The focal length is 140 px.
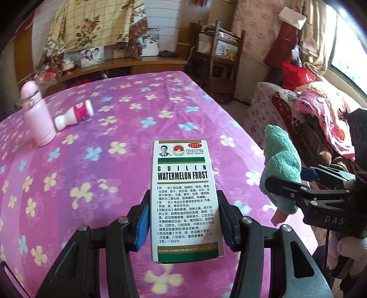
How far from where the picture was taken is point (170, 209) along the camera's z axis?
0.094 metres

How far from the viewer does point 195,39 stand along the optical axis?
1.179 m

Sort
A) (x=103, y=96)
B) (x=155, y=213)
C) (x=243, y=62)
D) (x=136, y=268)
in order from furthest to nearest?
(x=243, y=62)
(x=103, y=96)
(x=136, y=268)
(x=155, y=213)

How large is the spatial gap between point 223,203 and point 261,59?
1.759 metres

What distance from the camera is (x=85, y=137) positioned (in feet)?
0.857

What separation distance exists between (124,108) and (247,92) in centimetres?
155.1

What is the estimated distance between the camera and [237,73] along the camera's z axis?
1268mm

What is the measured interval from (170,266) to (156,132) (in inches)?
9.87

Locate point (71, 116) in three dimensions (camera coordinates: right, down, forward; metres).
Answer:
(-0.279, -0.102, 0.256)

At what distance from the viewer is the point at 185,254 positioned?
77mm

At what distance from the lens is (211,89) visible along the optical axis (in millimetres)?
1267

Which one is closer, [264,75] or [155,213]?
[155,213]

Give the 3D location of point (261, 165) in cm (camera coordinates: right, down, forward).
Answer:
(17.3, 1.6, 27.6)

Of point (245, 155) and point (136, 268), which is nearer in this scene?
point (136, 268)

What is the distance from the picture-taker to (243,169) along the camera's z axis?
0.854ft

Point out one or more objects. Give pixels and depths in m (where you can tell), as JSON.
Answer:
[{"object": "small bottle", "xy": [76, 113], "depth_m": 0.260}, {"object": "pink flask", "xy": [37, 117]}, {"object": "medicine box", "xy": [184, 197], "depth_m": 0.100}]

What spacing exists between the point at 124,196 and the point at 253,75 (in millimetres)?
1743

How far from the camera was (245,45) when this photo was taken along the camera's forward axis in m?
1.092
